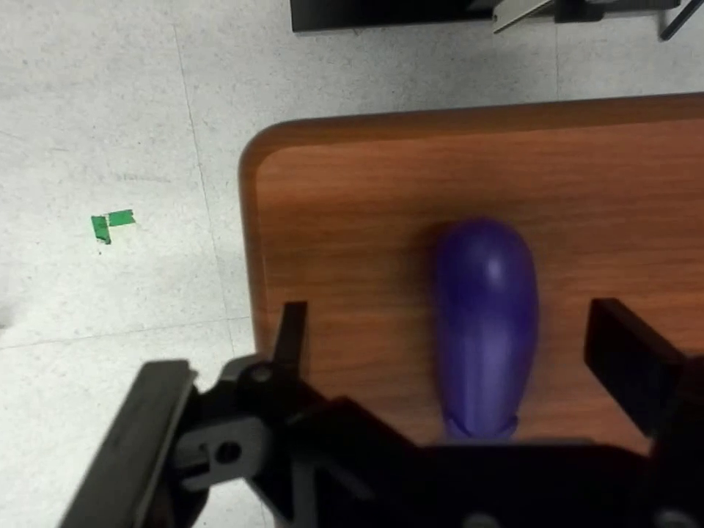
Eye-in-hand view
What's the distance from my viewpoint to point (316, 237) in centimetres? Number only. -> 17.5
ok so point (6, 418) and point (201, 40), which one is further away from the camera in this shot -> point (6, 418)
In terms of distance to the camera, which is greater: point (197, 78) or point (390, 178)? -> point (197, 78)
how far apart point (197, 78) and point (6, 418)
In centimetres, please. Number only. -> 74.5
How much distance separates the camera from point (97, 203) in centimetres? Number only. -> 94.5
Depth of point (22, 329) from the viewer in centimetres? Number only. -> 99.7
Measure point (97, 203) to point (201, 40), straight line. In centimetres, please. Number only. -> 33.3
